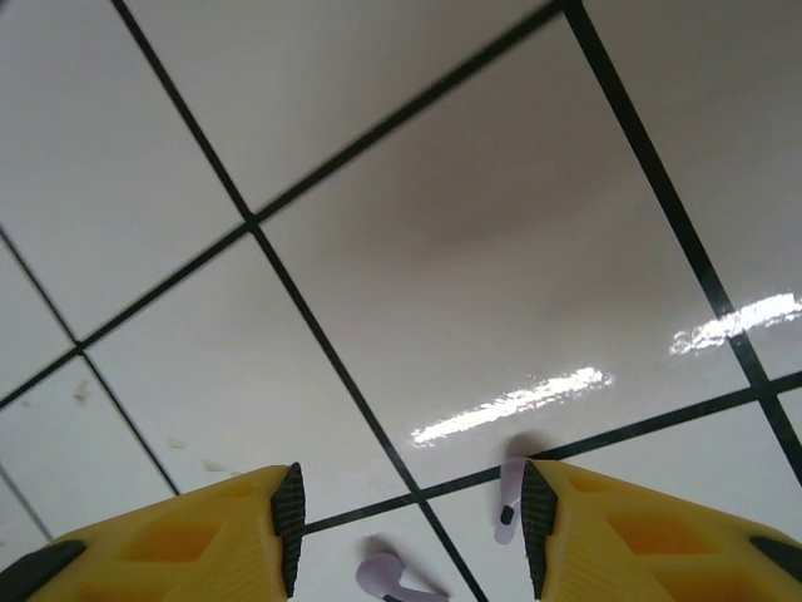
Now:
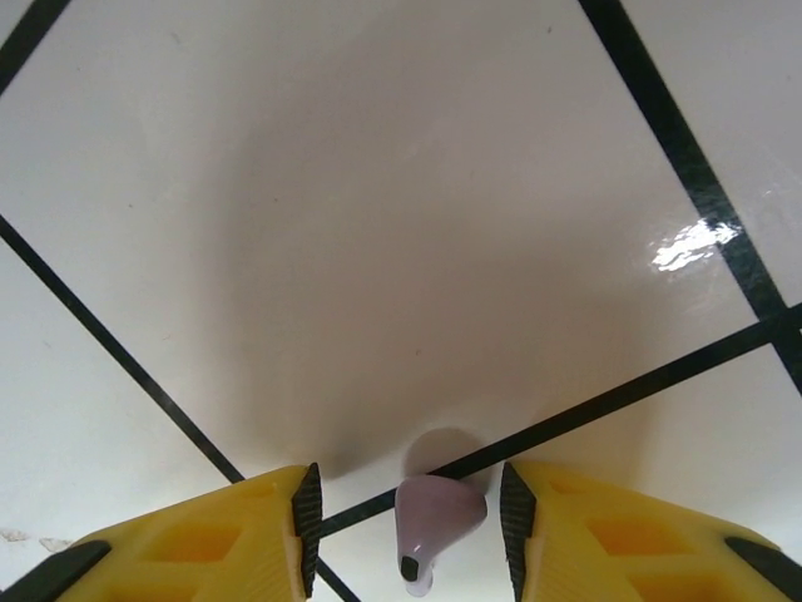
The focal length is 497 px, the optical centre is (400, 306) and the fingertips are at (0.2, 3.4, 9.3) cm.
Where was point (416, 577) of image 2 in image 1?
[510, 522]
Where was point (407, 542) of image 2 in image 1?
[507, 497]
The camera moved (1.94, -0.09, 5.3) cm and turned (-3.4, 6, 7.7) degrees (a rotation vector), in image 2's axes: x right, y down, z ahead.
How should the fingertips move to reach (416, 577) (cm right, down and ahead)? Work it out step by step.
In image 1: (510, 522)
Lens distortion: small
Without the rotation = (510, 522) rotated by (3.4, -6, -7.7) degrees = (479, 472)
Parallax in y = 472 − 577 = -105 px
Pixels from centre = 472 − 306 = 166 px
Depth = (focal length × move down − pixels from centre × move ahead) / parallax = (497 × (-0.09) − 166 × 5.3) / (-105) = (-44.73 − 879.8) / (-105) = -924.53 / (-105) = 8.8 cm
Right of the camera = (x − centre x) × depth / focal length = (416 − 400) × 8.8 / 497 = 0.3 cm
Down from the camera = (y − centre y) × depth / focal length = (577 − 306) × 8.8 / 497 = 4.8 cm
From the fingertips = (right, down, depth) − fingertips = (0.3, 4.8, 8.8) − (0.2, 3.4, 9.3) = (0.1, 1.4, -0.5) cm
Would closing now pinch that exact spot? maybe
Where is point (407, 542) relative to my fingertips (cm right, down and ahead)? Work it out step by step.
In image 1: (507, 497)
Lens distortion: small
Without the rotation = (507, 497) rotated by (3.4, -6, -7.7) degrees = (474, 449)
Parallax in y = 449 − 542 = -93 px
Pixels from centre = 449 − 306 = 143 px
Depth = (focal length × move down − pixels from centre × move ahead) / parallax = (497 × (-0.09) − 143 × 5.3) / (-93) = (-44.73 − 757.9) / (-93) = -802.63 / (-93) = 8.6 cm
Right of the camera = (x − centre x) × depth / focal length = (407 − 400) × 8.6 / 497 = 0.1 cm
Down from the camera = (y − centre y) × depth / focal length = (542 − 306) × 8.6 / 497 = 4.1 cm
From the fingertips = (right, down, depth) − fingertips = (0.1, 4.1, 8.6) − (0.2, 3.4, 9.3) = (-0.1, 0.7, -0.7) cm
Would closing now pinch that exact spot? yes
